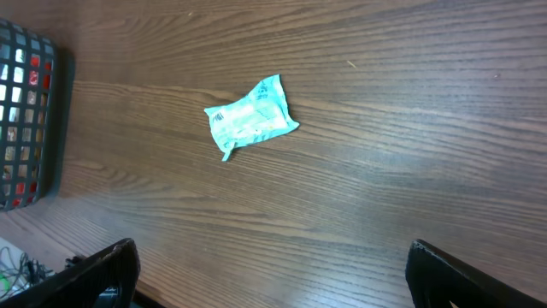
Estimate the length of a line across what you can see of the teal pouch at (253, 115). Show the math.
Actual size: about 11.6 cm
Endpoints: (212, 134), (285, 101)
Size in the image = sqrt((285 - 212)^2 + (134 - 101)^2) = 80 px
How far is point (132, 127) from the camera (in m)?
0.510
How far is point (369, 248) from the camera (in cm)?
32.8
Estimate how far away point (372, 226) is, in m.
0.327
